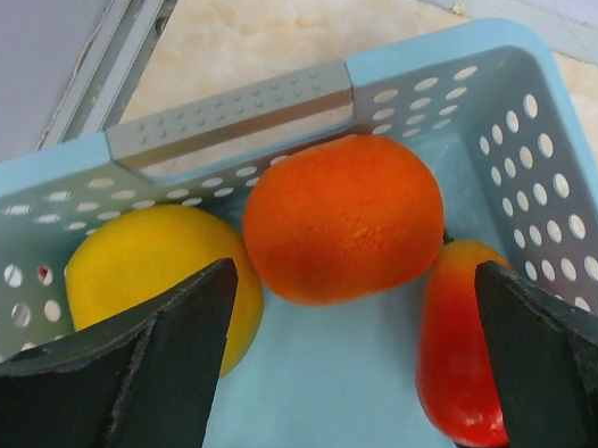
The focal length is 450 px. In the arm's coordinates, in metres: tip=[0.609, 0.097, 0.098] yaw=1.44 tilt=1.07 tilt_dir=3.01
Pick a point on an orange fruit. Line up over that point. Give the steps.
Orange fruit: pixel (343, 225)
Where the gripper would land: (356, 272)
Error right in the image ≈ -0.004 m
Error up in the image ≈ 0.016 m
Image right, in the arm's axes = (cos(yaw), sin(yaw)) = (cos(1.44), sin(1.44)) = (0.130, 0.991)
Image up, in the arm's axes = (-sin(yaw), cos(yaw)) = (-0.991, 0.130)
Move = error right × image right + error up × image up = -0.004 × (0.130, 0.991) + 0.016 × (-0.991, 0.130) = (-0.016, -0.002) m
Target = tip + move = (0.609, 0.097) + (-0.016, -0.002) = (0.593, 0.095) m
Distance to move = √((-0.016)² + (-0.002)²) = 0.016 m
Already lined up (within 0.02 m)? 0.016 < 0.02, so yes
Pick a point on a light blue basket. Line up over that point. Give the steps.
Light blue basket: pixel (318, 411)
Where the gripper would land: (356, 272)
Error right in the image ≈ -0.018 m
Error up in the image ≈ -0.058 m
Image right, in the arm's axes = (cos(yaw), sin(yaw)) = (cos(1.44), sin(1.44)) = (0.130, 0.991)
Image up, in the arm's axes = (-sin(yaw), cos(yaw)) = (-0.991, 0.130)
Move = error right × image right + error up × image up = -0.018 × (0.130, 0.991) + (-0.058) × (-0.991, 0.130) = (0.055, -0.025) m
Target = tip + move = (0.609, 0.097) + (0.055, -0.025) = (0.664, 0.072) m
Distance to move = √(0.055² + (-0.025)²) = 0.060 m
Already lined up (within 0.02 m)? 0.060 ≥ 0.02, so no
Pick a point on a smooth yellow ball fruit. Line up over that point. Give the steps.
Smooth yellow ball fruit: pixel (151, 248)
Where the gripper would land: (356, 272)
Error right in the image ≈ -0.075 m
Error up in the image ≈ 0.009 m
Image right, in the arm's axes = (cos(yaw), sin(yaw)) = (cos(1.44), sin(1.44)) = (0.130, 0.991)
Image up, in the arm's axes = (-sin(yaw), cos(yaw)) = (-0.991, 0.130)
Move = error right × image right + error up × image up = -0.075 × (0.130, 0.991) + 0.009 × (-0.991, 0.130) = (-0.019, -0.073) m
Target = tip + move = (0.609, 0.097) + (-0.019, -0.073) = (0.590, 0.024) m
Distance to move = √((-0.019)² + (-0.073)²) = 0.075 m
Already lined up (within 0.02 m)? 0.075 ≥ 0.02, so no
